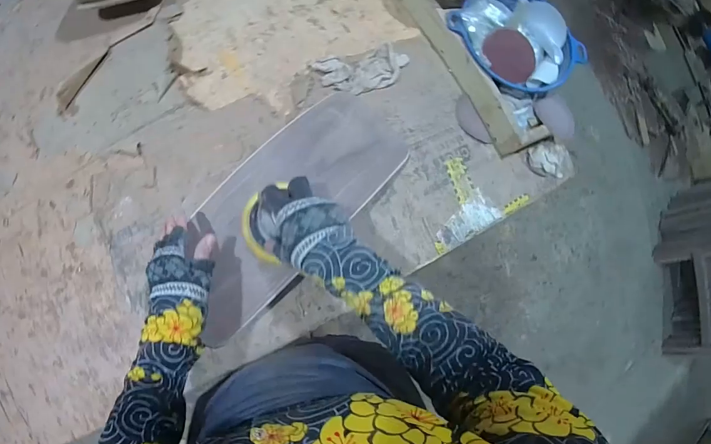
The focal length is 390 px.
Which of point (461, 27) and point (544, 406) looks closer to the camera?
point (544, 406)

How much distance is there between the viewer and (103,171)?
577mm

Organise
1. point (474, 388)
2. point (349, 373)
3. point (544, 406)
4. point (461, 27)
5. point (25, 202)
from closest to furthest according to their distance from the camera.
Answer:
point (544, 406) → point (474, 388) → point (349, 373) → point (25, 202) → point (461, 27)

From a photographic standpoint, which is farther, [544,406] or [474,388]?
[474,388]

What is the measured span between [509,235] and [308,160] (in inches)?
52.54

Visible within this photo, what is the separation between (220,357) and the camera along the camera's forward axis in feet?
1.90

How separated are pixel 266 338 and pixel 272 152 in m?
0.30

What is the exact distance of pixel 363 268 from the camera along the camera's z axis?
0.43m

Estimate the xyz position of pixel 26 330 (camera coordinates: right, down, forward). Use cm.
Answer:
(-59.2, 18.0, 49.1)

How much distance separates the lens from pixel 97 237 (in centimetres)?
56.1

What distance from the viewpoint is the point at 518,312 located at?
64.05 inches

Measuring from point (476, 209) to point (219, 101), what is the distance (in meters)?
0.53

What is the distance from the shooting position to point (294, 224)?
0.46 metres

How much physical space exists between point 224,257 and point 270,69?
377 mm

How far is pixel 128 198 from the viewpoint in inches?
22.82

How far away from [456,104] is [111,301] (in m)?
0.77

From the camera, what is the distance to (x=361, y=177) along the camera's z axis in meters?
0.63

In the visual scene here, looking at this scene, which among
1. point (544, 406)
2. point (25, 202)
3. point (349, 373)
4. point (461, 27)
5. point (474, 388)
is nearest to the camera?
point (544, 406)

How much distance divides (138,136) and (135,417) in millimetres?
487

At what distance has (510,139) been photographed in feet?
2.40

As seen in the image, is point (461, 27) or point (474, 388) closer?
point (474, 388)

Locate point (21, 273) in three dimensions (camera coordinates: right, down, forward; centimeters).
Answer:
(-60.2, 7.2, 50.5)

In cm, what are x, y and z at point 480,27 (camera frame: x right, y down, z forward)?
(27.9, -41.2, 71.4)
